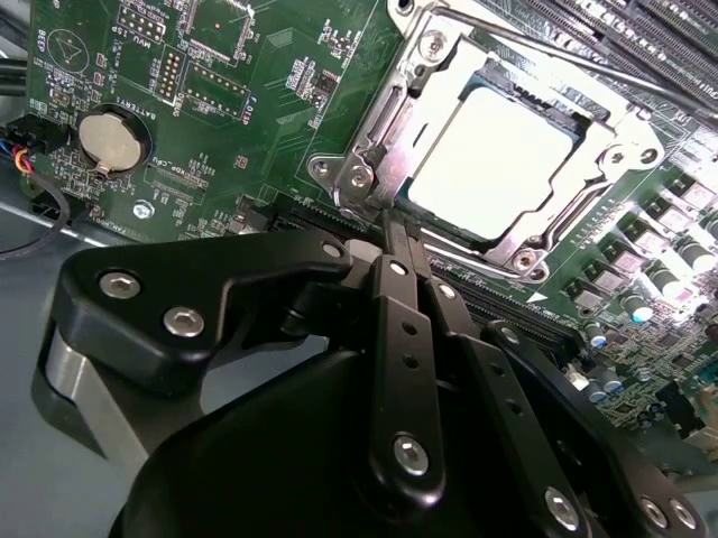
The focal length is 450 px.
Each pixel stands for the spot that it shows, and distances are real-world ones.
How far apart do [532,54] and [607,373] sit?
149 millimetres

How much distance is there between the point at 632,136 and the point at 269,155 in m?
0.119

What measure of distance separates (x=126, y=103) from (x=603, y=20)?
0.146 metres

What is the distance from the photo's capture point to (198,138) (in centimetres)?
14.9

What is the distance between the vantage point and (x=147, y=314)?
0.069 meters

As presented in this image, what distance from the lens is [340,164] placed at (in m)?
0.151

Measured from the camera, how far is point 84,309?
6.6cm

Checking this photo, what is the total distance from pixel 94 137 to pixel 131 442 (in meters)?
0.118

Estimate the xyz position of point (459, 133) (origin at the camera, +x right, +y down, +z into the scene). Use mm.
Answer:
(31, -41, 137)

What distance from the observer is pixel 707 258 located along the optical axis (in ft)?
0.520

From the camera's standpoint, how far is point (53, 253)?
0.156 meters

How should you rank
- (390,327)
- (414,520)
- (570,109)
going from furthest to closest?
(570,109) → (390,327) → (414,520)

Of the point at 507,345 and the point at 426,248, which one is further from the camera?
the point at 426,248

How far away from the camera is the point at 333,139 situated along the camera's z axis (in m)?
0.148

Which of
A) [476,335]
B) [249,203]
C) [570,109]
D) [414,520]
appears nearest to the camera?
[414,520]

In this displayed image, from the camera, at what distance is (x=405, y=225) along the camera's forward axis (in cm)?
15.0

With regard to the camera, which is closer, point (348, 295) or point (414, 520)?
point (414, 520)

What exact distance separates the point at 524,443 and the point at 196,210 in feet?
0.448

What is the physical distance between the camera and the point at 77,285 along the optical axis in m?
0.068

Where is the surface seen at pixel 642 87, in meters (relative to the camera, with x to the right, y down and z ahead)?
(0.087, -0.054, 0.134)

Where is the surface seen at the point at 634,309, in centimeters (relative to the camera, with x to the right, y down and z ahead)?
(11.0, 1.7, 17.5)

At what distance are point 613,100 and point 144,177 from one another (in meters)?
0.158

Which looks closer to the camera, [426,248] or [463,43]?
[463,43]
